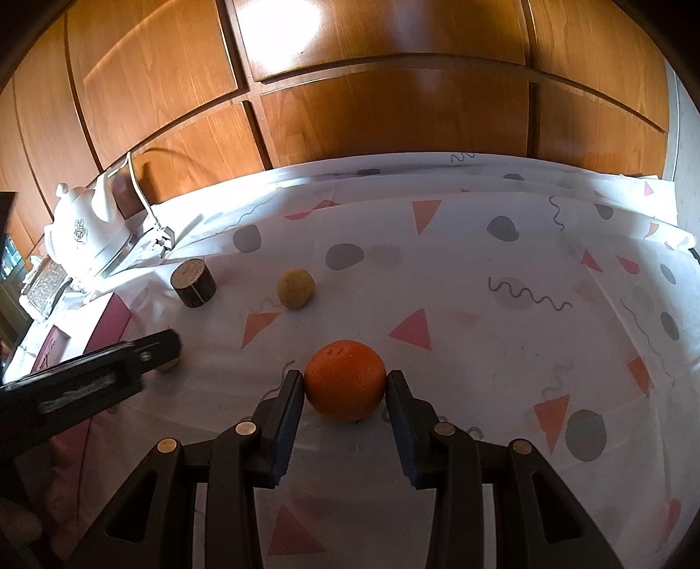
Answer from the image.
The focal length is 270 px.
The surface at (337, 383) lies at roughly 4.1 inches from the camera.
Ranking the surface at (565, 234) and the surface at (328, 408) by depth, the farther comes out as the surface at (565, 234).
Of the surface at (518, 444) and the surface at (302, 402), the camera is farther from the surface at (302, 402).
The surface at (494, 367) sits 5.0 inches from the camera.
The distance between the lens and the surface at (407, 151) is 12.2 inches.
